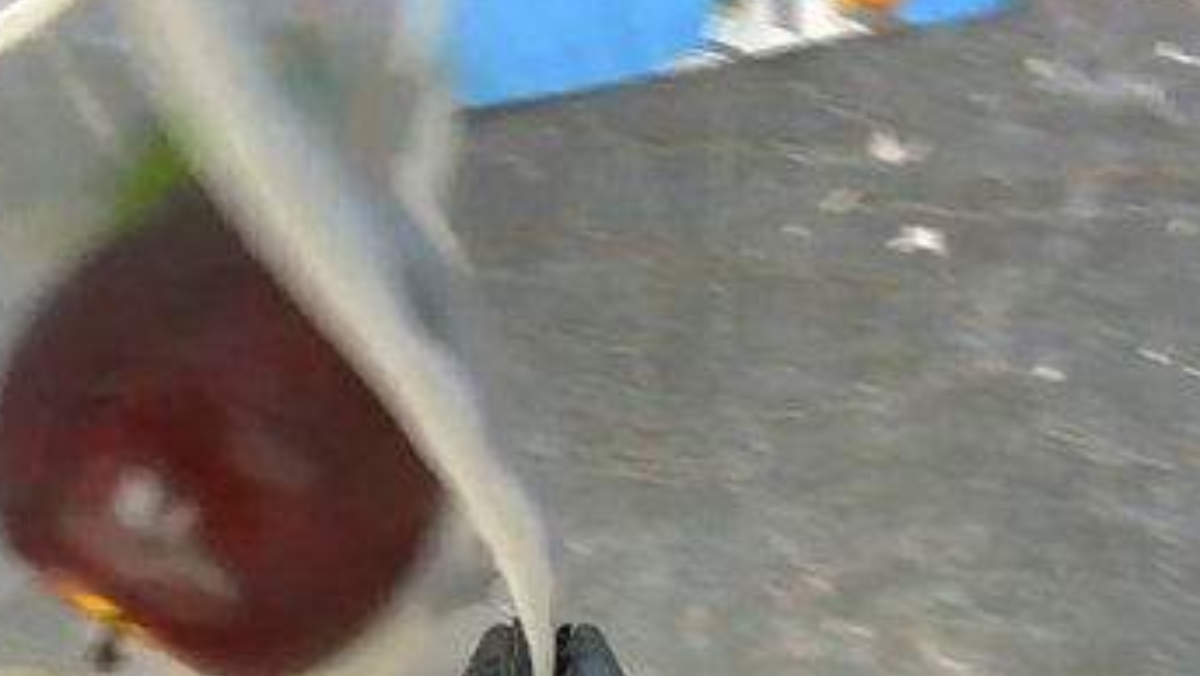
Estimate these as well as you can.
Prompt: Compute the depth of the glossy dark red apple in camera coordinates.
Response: 211 mm.

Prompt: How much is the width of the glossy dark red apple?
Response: 75 mm.

